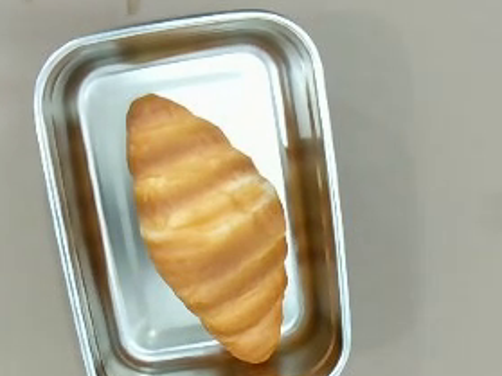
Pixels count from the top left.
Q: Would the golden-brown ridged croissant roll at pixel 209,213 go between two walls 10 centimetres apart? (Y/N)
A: Y.
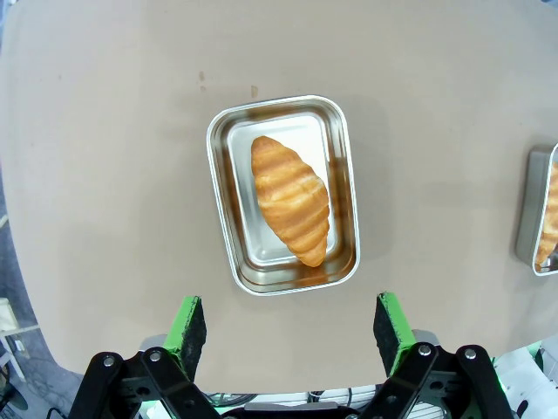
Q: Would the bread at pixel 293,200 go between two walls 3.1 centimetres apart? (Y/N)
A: N.
